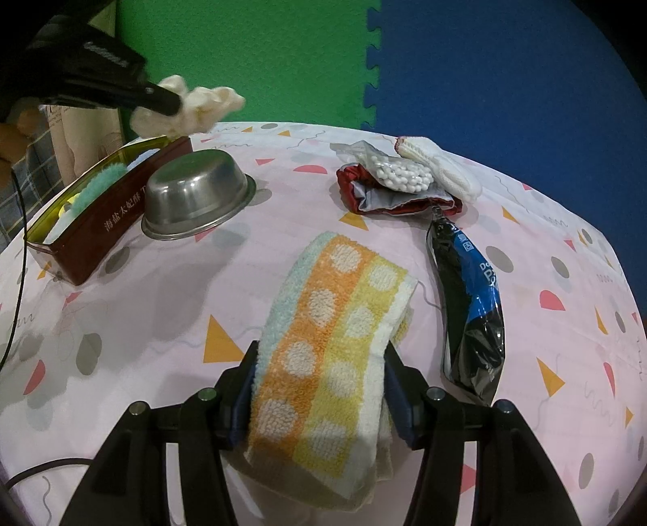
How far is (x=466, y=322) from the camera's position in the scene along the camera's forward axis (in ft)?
0.361

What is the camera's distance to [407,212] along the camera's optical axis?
19.2cm

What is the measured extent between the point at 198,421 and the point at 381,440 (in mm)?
75

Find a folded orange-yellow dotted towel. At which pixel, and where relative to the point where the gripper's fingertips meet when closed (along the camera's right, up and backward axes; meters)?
[332,332], offset (0.004, 0.015, 0.028)

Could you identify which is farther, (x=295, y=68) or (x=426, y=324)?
(x=295, y=68)

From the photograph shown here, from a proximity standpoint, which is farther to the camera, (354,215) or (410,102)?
(410,102)

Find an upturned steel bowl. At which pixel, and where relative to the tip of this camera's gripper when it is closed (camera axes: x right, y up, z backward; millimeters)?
(194, 194), offset (-106, 108, -54)

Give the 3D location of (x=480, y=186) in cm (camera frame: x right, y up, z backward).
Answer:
(15.1, 8.6, -18.4)

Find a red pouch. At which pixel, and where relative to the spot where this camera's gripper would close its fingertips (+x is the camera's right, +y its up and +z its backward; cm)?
[388, 198], offset (5.6, 10.2, -6.1)

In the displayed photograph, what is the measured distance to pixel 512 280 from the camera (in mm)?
159

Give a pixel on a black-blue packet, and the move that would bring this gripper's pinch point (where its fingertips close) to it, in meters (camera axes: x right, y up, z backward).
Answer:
(473, 308), offset (0.082, 0.021, 0.014)

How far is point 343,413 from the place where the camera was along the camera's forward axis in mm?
81

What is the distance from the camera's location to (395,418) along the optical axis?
0.078 m

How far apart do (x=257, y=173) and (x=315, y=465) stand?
0.274 metres

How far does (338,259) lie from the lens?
119 millimetres

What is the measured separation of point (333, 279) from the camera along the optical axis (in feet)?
0.372

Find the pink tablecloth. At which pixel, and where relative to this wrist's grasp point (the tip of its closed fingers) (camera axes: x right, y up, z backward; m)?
[283, 170], offset (-0.041, 0.160, -0.133)

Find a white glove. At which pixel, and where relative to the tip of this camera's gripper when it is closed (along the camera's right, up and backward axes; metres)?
[445, 170], offset (0.099, 0.122, -0.035)

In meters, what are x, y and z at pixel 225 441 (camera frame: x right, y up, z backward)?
(-0.028, -0.050, -0.060)

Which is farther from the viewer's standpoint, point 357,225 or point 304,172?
point 304,172

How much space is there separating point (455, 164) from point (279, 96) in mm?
372

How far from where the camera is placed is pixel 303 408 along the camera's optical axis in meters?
0.081

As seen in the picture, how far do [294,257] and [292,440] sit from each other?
0.397 feet
